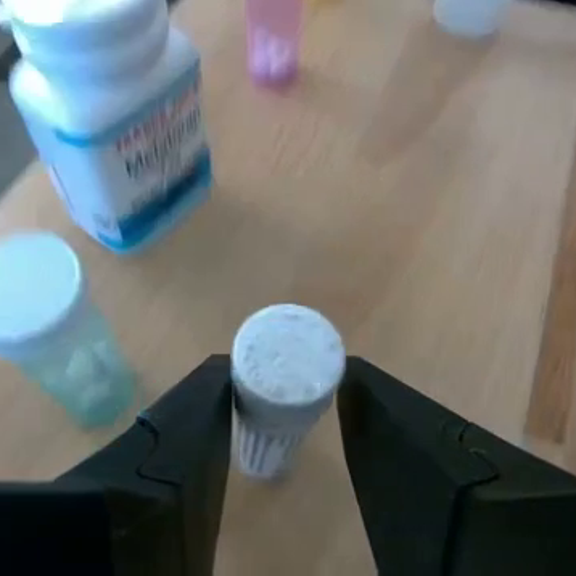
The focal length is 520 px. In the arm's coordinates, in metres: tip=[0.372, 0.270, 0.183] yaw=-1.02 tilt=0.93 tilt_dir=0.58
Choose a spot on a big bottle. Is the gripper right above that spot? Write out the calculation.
Big bottle: at (115, 127)
Where the gripper would land: (294, 381)
Error right in the image ≈ -0.045 m
Error up in the image ≈ 0.071 m
Image right, in the arm's axes = (cos(yaw), sin(yaw)) = (cos(-1.02), sin(-1.02)) = (0.523, -0.852)
Image up, in the arm's axes = (-sin(yaw), cos(yaw)) = (0.852, 0.523)
Move = error right * image right + error up * image up = -0.045 * (0.523, -0.852) + 0.071 * (0.852, 0.523) = (0.037, 0.075) m
New position = tip + move = (0.372, 0.270) + (0.037, 0.075) = (0.409, 0.345) m
Distance to move = sqrt(0.037^2 + 0.075^2) = 0.084 m
Lined up (within 0.02 m)? 0.084 >= 0.02, so no
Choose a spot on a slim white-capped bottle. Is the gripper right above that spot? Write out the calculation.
Slim white-capped bottle: at (288, 354)
Where the gripper would land: (294, 381)
Error right in the image ≈ -0.001 m
Error up in the image ≈ -0.004 m
Image right, in the arm's axes = (cos(yaw), sin(yaw)) = (cos(-1.02), sin(-1.02)) = (0.523, -0.852)
Image up, in the arm's axes = (-sin(yaw), cos(yaw)) = (0.852, 0.523)
Move = error right * image right + error up * image up = -0.001 * (0.523, -0.852) + (-0.004) * (0.852, 0.523) = (-0.004, -0.001) m
New position = tip + move = (0.372, 0.270) + (-0.004, -0.001) = (0.368, 0.269) m
Distance to move = sqrt((-0.004)^2 + (-0.001)^2) = 0.004 m
Lined up (within 0.02 m)? 0.004 < 0.02, so yes
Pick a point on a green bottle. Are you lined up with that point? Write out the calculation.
Green bottle: at (34, 319)
Where the gripper would land: (294, 381)
Error right in the image ≈ -0.052 m
Error up in the image ≈ 0.009 m
Image right, in the arm's axes = (cos(yaw), sin(yaw)) = (cos(-1.02), sin(-1.02)) = (0.523, -0.852)
Image up, in the arm's axes = (-sin(yaw), cos(yaw)) = (0.852, 0.523)
Move = error right * image right + error up * image up = -0.052 * (0.523, -0.852) + 0.009 * (0.852, 0.523) = (-0.020, 0.049) m
New position = tip + move = (0.372, 0.270) + (-0.020, 0.049) = (0.352, 0.319) m
Distance to move = sqrt((-0.020)^2 + 0.049^2) = 0.053 m
Lined up (within 0.02 m)? 0.053 >= 0.02, so no
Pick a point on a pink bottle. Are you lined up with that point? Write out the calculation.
Pink bottle: at (272, 36)
Where the gripper would land: (294, 381)
Error right in the image ≈ 0.001 m
Error up in the image ≈ 0.164 m
Image right, in the arm's axes = (cos(yaw), sin(yaw)) = (cos(-1.02), sin(-1.02)) = (0.523, -0.852)
Image up, in the arm's axes = (-sin(yaw), cos(yaw)) = (0.852, 0.523)
Move = error right * image right + error up * image up = 0.001 * (0.523, -0.852) + 0.164 * (0.852, 0.523) = (0.140, 0.085) m
New position = tip + move = (0.372, 0.270) + (0.140, 0.085) = (0.512, 0.355) m
Distance to move = sqrt(0.140^2 + 0.085^2) = 0.164 m
Lined up (within 0.02 m)? 0.164 >= 0.02, so no
